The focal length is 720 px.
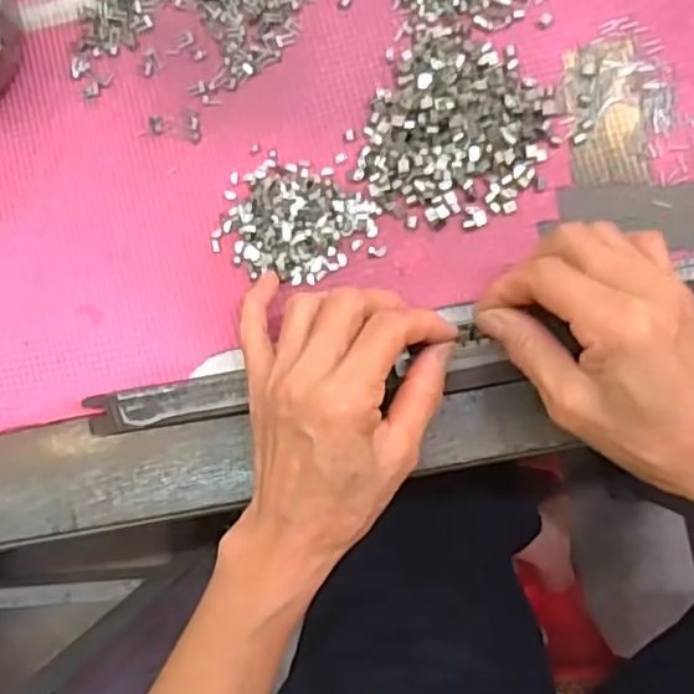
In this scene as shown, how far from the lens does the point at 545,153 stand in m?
0.38

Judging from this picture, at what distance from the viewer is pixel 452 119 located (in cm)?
37.6

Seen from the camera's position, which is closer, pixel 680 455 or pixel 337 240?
pixel 680 455

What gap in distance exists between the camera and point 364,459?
1.004 feet

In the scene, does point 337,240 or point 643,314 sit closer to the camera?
point 643,314

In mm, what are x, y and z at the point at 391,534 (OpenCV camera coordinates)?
(35, 149, 557)

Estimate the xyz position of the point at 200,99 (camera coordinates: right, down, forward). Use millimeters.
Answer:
(-80, -131, 397)

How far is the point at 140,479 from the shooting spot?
0.37m

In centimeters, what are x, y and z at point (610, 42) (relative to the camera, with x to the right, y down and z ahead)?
(13.3, -15.3, 39.4)

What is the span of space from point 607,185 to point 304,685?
40.8 centimetres

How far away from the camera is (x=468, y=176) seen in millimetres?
378

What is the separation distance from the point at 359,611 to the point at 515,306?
31.9 centimetres

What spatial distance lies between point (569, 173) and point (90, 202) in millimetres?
252

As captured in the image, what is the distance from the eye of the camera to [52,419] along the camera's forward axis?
369 mm

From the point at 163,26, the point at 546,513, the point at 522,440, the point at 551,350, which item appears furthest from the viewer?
the point at 546,513

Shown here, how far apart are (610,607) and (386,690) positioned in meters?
0.55

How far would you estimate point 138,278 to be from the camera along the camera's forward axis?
38.1 cm

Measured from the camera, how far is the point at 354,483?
12.06 inches

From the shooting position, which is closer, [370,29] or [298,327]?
[298,327]

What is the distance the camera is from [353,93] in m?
0.40

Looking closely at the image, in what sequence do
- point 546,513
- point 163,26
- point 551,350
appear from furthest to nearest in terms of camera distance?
1. point 546,513
2. point 163,26
3. point 551,350

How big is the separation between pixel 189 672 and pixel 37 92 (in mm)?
320

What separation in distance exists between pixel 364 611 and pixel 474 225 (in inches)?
12.55
